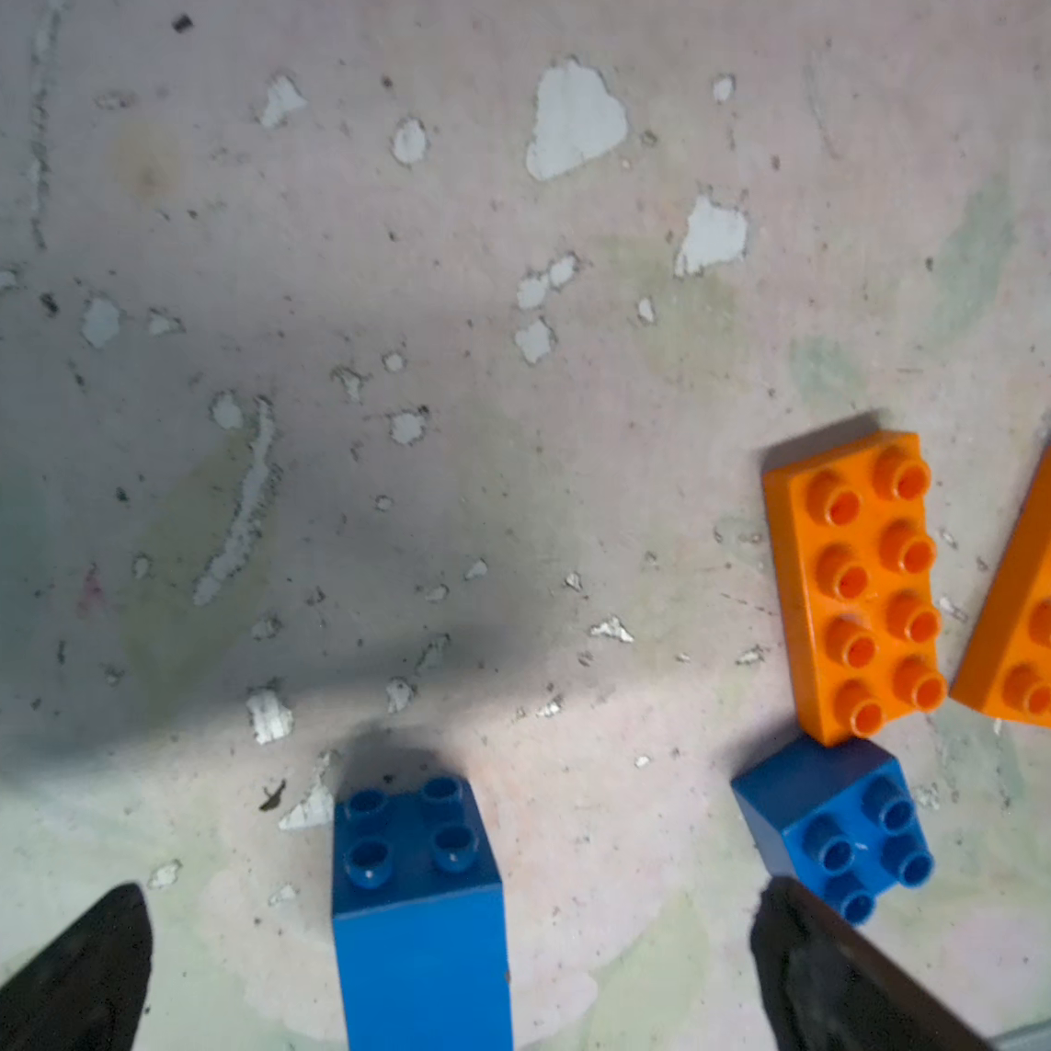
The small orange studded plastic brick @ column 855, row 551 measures 3.4 cm across.
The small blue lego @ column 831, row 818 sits 14.0 cm from the camera.
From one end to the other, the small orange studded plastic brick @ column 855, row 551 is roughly 6.1 cm.
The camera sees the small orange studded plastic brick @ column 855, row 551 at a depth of 13.7 cm.
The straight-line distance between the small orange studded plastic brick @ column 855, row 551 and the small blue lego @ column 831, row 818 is 5.7 cm.
